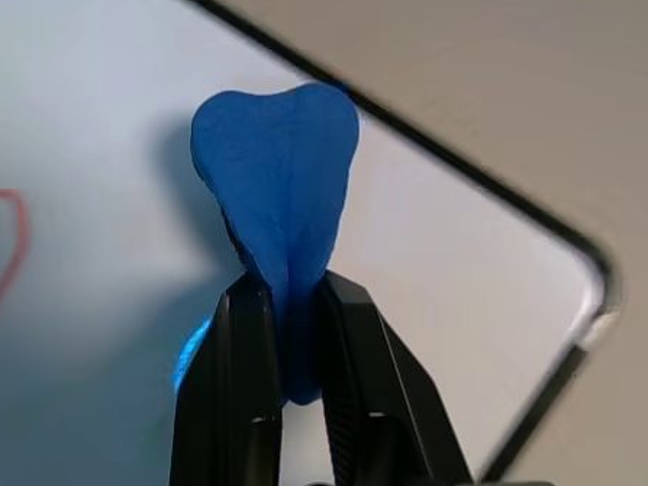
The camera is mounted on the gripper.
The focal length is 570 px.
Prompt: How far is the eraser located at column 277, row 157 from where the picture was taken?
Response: 5.3 in

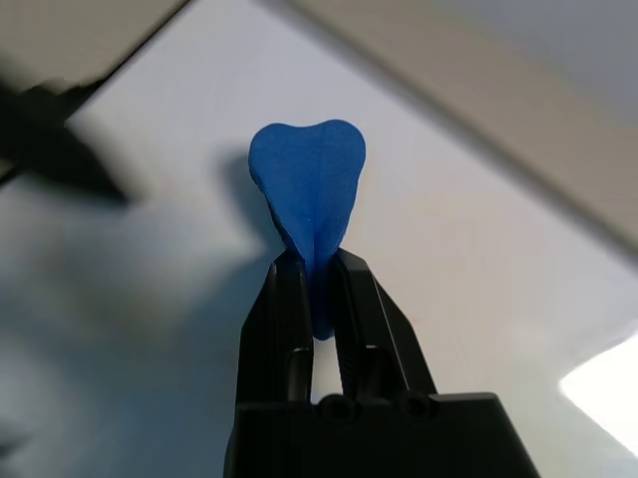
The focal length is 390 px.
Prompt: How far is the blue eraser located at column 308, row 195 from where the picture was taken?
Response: 5.2 in

